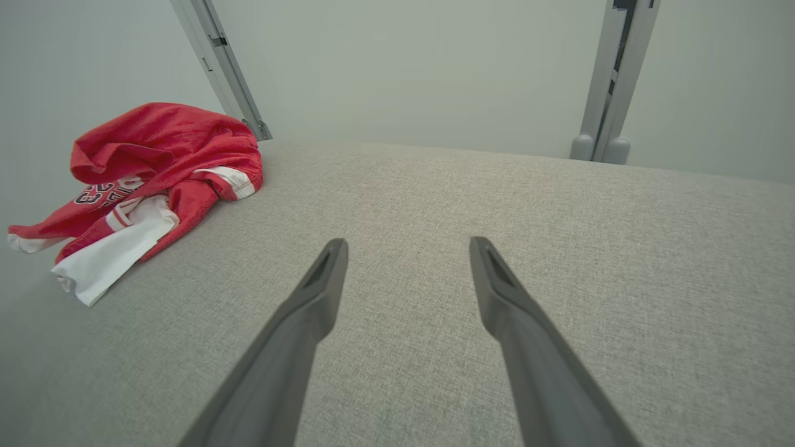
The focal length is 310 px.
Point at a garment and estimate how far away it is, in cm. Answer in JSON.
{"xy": [168, 136], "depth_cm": 34.4}
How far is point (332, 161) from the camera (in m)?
0.427
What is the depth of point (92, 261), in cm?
29.1
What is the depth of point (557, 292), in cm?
20.9
